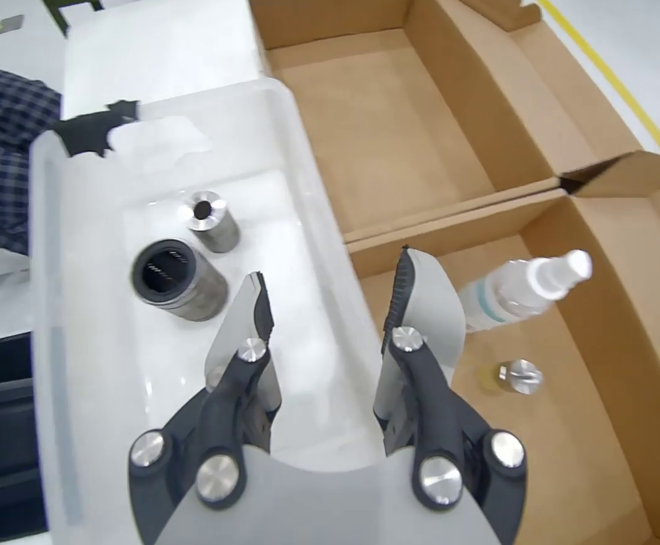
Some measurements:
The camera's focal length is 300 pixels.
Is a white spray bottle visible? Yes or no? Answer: yes
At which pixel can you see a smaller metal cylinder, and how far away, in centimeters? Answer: (210, 219), 24.9 cm
